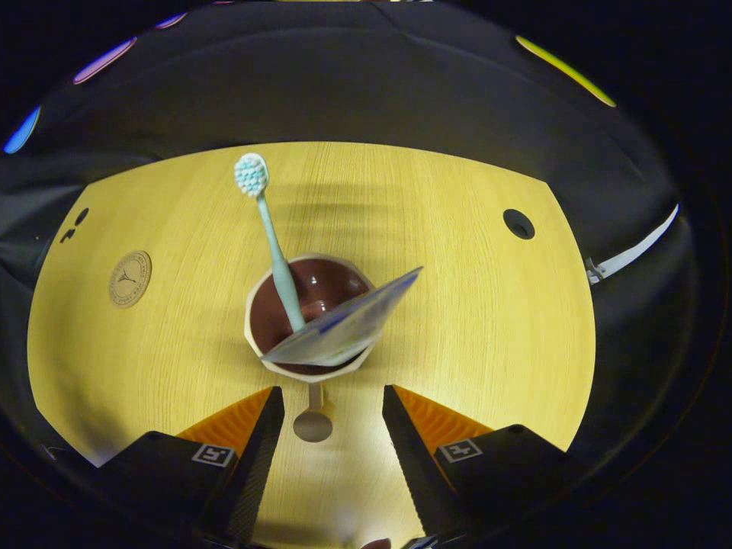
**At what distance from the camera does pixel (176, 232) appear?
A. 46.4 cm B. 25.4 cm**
B.

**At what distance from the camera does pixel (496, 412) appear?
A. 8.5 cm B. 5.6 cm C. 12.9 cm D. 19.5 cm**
D.

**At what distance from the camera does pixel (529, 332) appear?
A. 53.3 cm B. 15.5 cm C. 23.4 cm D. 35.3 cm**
C.

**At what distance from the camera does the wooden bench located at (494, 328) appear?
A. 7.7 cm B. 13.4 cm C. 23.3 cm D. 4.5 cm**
C.

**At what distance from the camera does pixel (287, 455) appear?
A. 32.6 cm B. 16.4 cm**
B.

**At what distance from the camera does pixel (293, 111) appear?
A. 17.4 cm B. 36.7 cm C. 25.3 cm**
C.

